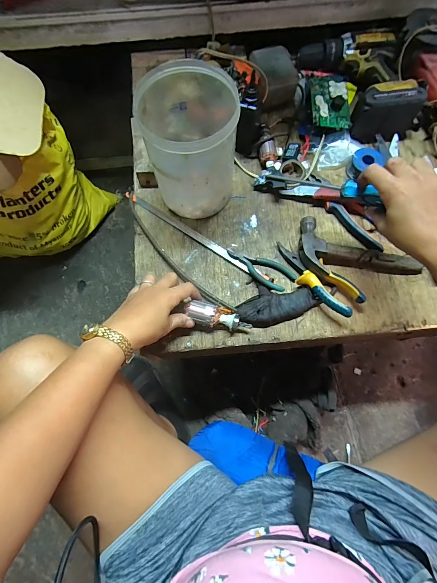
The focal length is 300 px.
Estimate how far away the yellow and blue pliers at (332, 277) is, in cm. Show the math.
Opposite edges: (277, 243), (362, 304)
Physical size across the line of sight ≈ 16.4 cm
Size in the image = √((362 - 277)² + (304 - 243)²) = 105 px
Depth = focal length · physical size / size in the image = 300 · 16.4 / 105 = 46.9 cm
